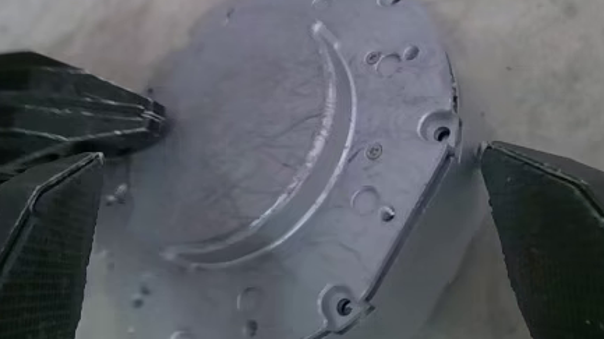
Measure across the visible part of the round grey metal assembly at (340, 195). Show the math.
Actual size ≈ 7.2 cm
Edges: (171, 117), (462, 252)
Size in the image = sqrt((462 - 171)^2 + (252 - 117)^2) = 321 px
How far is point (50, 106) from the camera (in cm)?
13.4
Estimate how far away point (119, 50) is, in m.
0.235
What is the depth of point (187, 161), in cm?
12.8
